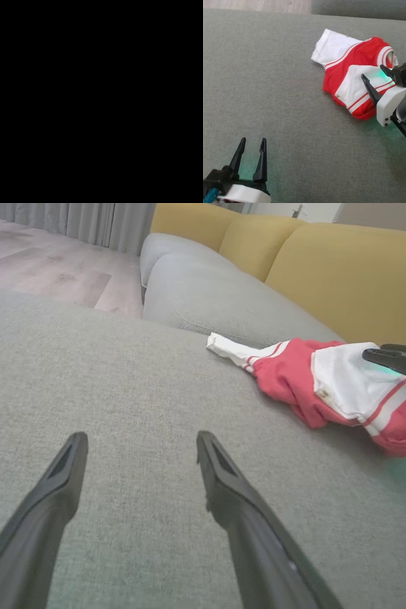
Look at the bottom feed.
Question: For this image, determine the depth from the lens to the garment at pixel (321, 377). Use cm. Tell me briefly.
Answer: 29 centimetres, roughly.

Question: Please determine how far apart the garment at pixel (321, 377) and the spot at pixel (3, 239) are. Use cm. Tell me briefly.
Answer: Just about 280 centimetres.

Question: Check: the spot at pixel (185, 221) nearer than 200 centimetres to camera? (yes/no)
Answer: No

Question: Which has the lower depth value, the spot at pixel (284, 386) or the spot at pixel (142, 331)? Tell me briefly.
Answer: Closer: the spot at pixel (284, 386)

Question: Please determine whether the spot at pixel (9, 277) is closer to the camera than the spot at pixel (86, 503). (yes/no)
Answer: No

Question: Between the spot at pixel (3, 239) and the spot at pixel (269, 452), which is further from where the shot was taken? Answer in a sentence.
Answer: The spot at pixel (3, 239) is deeper.

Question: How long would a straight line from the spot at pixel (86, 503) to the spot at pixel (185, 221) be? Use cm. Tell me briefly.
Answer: Around 284 centimetres.

